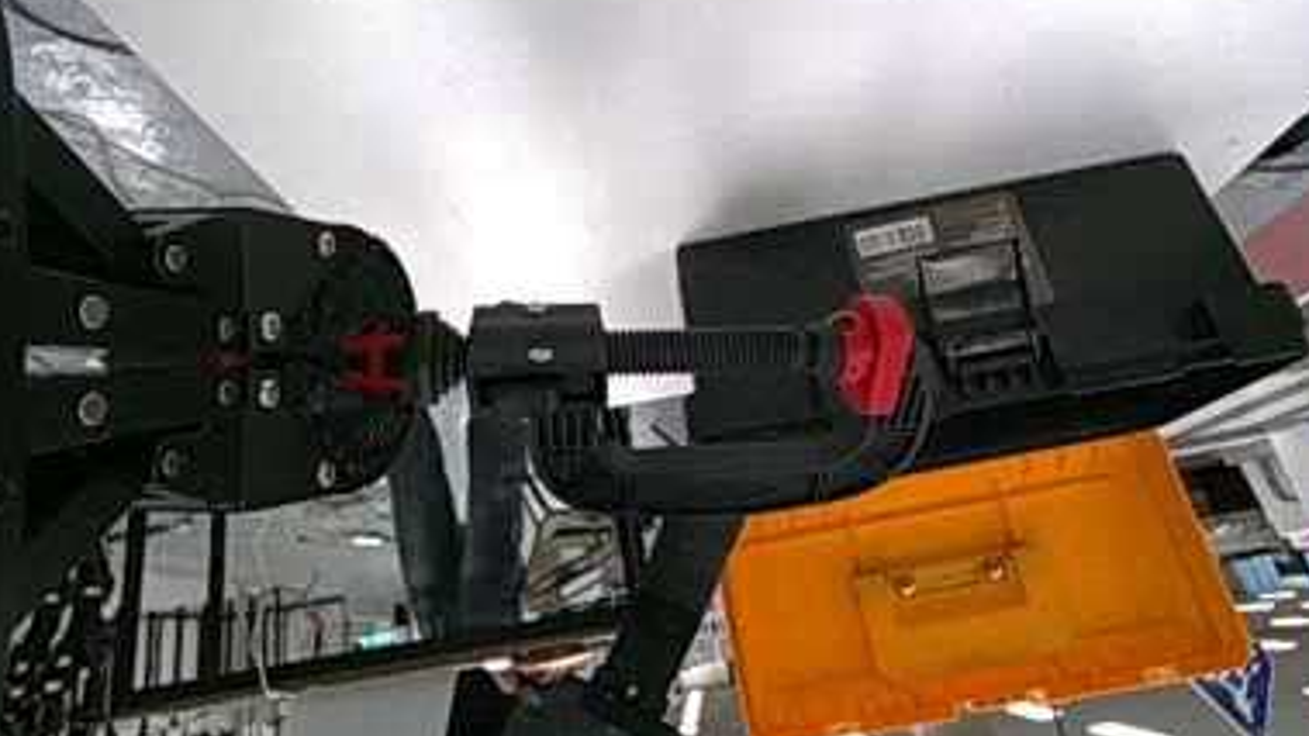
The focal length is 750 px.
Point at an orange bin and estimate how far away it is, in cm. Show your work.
Location: (1010, 578)
Endpoints: (733, 632), (1203, 550)
Apparent size = √((1203 − 733)² + (632 − 550)²) = 477 px
Actual size ≈ 35.7 cm
Distance from the camera = focal length × actual size / apparent size = 750 × 35.7 / 477 = 56.1 cm
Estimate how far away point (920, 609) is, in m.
0.576
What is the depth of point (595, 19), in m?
0.305
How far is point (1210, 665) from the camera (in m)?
0.521
